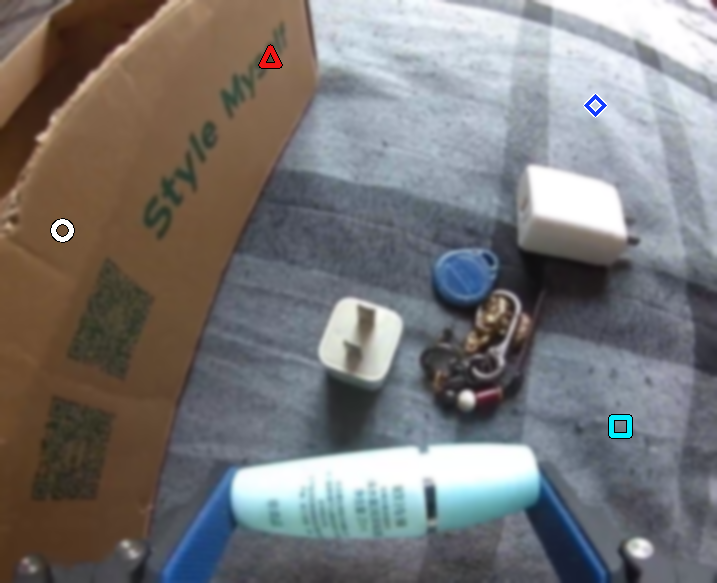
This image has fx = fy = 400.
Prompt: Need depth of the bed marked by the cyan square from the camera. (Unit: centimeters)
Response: 13.8

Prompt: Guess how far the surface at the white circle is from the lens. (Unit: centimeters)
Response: 8.7

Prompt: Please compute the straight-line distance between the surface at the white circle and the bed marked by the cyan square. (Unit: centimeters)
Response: 21.5

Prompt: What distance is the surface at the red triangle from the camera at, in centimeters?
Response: 16.9

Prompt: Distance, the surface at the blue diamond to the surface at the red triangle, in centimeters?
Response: 21.3

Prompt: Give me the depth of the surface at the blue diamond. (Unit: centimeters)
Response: 22.3

